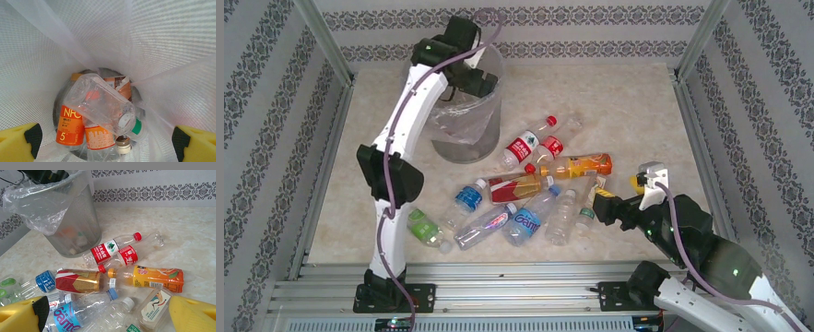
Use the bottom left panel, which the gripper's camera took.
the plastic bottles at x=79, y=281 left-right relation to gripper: Left.
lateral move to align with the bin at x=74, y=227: 11.3 centimeters left.
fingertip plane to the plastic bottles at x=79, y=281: 23.6 centimeters.
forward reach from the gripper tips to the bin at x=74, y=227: 37.3 centimeters.
